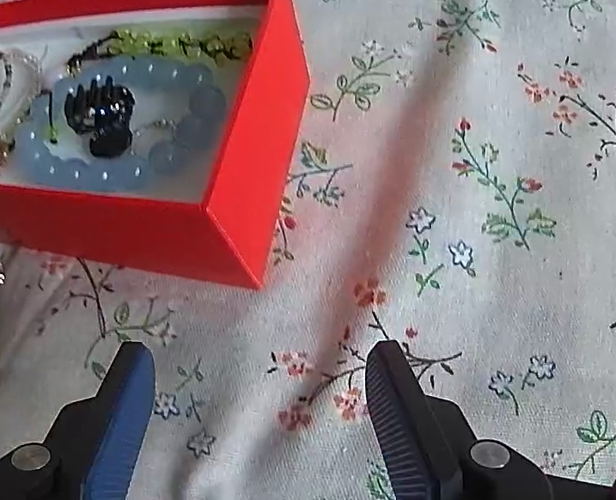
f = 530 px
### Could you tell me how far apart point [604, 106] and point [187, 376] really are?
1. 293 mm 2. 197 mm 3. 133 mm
2

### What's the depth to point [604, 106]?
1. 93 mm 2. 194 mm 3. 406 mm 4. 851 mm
2

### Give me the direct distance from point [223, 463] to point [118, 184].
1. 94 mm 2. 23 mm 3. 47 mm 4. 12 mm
1

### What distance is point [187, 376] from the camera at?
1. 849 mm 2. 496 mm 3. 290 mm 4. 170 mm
4

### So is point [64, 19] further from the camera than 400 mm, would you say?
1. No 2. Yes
1

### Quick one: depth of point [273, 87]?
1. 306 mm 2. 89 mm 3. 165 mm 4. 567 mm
3

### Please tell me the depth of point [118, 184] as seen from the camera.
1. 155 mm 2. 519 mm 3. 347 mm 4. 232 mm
1

